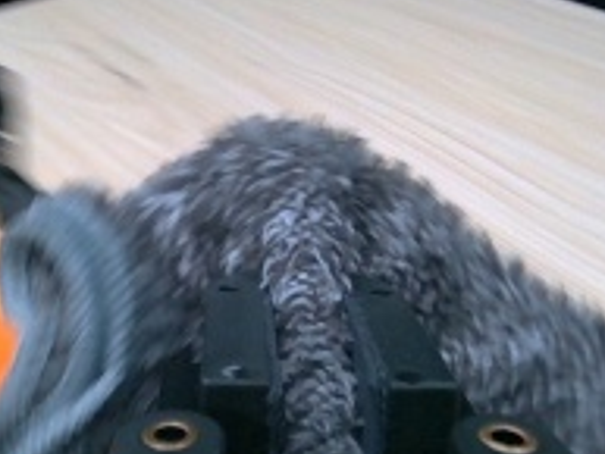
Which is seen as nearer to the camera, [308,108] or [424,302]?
[424,302]

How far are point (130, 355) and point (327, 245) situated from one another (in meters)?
0.04

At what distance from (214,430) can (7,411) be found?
1.55 inches

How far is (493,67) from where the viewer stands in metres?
0.48

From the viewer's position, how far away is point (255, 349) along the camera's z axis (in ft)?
0.26

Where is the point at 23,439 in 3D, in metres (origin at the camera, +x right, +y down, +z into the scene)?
(-0.038, 0.029, 0.087)

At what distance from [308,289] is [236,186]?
3.2 centimetres

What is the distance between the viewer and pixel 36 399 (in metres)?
0.09

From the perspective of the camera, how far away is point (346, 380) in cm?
8.7

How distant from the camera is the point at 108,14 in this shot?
55.3 cm

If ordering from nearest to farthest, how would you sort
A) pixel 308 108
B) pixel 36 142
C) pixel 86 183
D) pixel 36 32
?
pixel 86 183, pixel 36 142, pixel 308 108, pixel 36 32

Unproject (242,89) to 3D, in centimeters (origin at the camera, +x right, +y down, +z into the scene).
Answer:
(-4.0, -9.0, 45.2)

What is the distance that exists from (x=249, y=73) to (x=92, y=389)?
0.40 metres

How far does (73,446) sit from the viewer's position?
0.09 metres

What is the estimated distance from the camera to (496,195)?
1.180 ft

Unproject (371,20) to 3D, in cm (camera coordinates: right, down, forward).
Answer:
(5.1, -15.8, 54.4)

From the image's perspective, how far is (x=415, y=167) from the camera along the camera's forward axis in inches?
14.95

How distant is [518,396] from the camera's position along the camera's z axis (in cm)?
9.8

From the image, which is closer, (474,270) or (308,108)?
(474,270)

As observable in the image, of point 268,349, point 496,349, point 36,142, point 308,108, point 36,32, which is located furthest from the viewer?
point 36,32

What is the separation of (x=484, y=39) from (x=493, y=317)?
0.45 meters

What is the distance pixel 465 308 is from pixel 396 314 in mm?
22

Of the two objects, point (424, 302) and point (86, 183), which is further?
point (86, 183)
